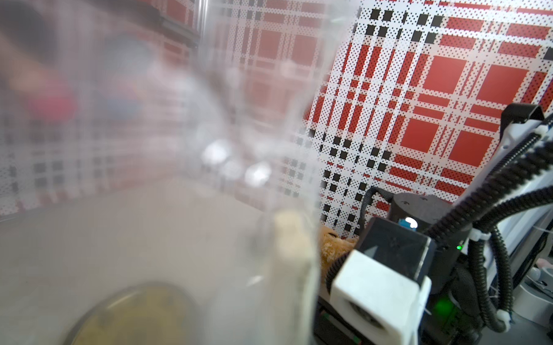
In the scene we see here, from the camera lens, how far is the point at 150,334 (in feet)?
0.932

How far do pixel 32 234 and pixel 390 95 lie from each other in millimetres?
827

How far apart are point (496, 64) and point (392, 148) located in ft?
0.862

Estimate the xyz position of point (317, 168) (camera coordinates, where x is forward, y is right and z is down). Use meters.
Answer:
(0.650, 0.129, -0.012)

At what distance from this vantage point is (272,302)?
241 mm

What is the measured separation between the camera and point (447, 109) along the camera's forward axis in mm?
507

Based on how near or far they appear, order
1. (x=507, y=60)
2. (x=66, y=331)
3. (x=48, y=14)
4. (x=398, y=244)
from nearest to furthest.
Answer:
(x=398, y=244)
(x=66, y=331)
(x=48, y=14)
(x=507, y=60)

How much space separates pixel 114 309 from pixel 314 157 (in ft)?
1.793

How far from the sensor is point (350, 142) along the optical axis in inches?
23.71

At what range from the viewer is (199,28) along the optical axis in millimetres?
663

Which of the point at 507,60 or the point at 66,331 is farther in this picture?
the point at 507,60

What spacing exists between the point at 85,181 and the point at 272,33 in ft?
1.975

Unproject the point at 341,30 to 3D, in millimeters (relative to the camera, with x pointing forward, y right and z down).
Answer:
(560, 175, -358)

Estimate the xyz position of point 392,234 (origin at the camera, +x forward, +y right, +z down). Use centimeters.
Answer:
(10.0, 5.6, 2.8)

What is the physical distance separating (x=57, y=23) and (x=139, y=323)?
54.4 cm

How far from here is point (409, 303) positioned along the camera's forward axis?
0.280ft

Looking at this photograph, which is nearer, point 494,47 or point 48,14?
point 48,14

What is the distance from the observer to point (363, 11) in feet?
1.758

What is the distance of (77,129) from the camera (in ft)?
1.663

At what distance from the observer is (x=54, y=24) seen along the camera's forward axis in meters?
0.410

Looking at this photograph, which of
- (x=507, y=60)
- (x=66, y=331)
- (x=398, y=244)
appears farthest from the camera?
(x=507, y=60)

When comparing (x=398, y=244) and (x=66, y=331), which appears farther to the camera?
(x=66, y=331)

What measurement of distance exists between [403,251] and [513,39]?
0.646 metres
